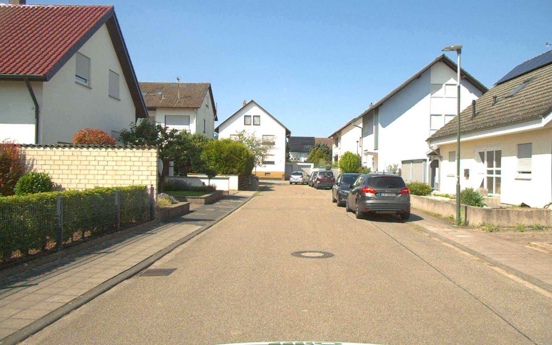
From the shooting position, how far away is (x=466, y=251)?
377 inches

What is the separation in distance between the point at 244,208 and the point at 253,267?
12294 mm

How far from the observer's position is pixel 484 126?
19496 millimetres

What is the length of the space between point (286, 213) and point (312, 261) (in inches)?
360

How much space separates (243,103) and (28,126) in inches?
2386

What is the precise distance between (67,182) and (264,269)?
27.2 feet

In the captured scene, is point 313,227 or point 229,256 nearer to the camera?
point 229,256

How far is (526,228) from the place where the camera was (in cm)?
1226

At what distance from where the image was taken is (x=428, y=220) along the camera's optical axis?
49.4 feet

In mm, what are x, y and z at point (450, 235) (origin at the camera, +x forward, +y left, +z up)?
(11599, -4260, -1571)

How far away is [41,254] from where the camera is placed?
8.01 metres

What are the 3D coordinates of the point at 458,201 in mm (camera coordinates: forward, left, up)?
(16562, -6359, -1095)

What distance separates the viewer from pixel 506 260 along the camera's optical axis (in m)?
8.39

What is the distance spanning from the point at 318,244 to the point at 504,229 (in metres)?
5.80

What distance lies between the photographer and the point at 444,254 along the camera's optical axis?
9109 mm

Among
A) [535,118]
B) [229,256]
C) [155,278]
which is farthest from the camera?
[535,118]

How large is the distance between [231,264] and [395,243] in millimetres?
4116

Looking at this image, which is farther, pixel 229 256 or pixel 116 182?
pixel 116 182

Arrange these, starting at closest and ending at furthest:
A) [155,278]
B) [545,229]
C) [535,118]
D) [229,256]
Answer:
[155,278], [229,256], [545,229], [535,118]

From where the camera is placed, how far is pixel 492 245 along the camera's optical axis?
32.8ft

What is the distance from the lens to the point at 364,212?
15.6 metres

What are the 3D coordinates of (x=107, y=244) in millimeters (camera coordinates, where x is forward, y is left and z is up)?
(9367, 3494, -1437)

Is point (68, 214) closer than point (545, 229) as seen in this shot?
Yes
